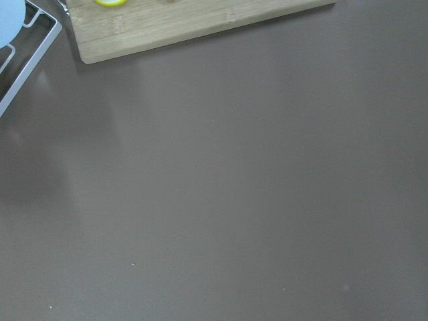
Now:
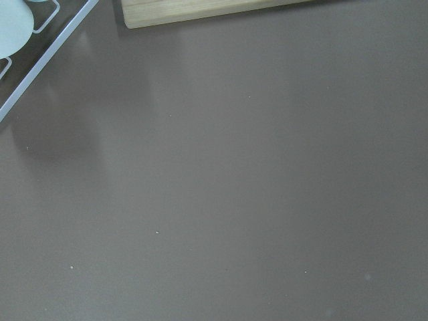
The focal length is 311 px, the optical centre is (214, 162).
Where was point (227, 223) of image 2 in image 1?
[201, 248]
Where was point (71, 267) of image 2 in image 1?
[50, 306]
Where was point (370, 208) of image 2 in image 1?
[342, 219]
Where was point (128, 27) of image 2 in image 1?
[86, 62]
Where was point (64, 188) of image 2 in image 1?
[36, 229]
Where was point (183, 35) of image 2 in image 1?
[141, 65]
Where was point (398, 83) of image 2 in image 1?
[358, 93]
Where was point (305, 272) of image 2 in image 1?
[283, 289]
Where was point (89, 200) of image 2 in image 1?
[62, 238]
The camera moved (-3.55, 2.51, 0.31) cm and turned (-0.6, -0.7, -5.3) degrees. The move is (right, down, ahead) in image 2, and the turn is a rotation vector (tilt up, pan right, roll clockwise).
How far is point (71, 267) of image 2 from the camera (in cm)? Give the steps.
In image 1: (50, 306)
Lens distortion: small
Corrected for the turn = (50, 306) rotated by (0.6, 0.7, 5.3) degrees = (43, 286)
Shift in x = 43 - 71 = -28 px
Pixels from centre = 43 - 214 = -171 px
Depth = (focal length * move right - pixels from centre * move ahead) / shift = (311 * (-3.55) - (-171) * 0.31) / (-28) = (-1104.05 - (-53.01)) / (-28) = -1051.04 / (-28) = 37.5 cm
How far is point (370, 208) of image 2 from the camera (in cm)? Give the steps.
In image 1: (342, 219)
Lens distortion: small
Corrected for the turn = (342, 219) rotated by (0.6, 0.7, 5.3) degrees = (340, 228)
Shift in x = 340 - 370 = -30 px
Pixels from centre = 340 - 214 = 126 px
Depth = (focal length * move right - pixels from centre * move ahead) / shift = (311 * (-3.55) - 126 * 0.31) / (-30) = (-1104.05 - 39.06) / (-30) = -1143.11 / (-30) = 38.1 cm
